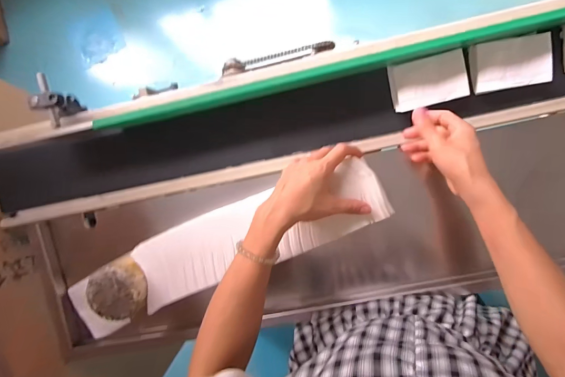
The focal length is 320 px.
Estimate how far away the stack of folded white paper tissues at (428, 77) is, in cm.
47.3
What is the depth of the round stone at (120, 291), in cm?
45.8
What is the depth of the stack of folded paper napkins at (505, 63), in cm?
46.3
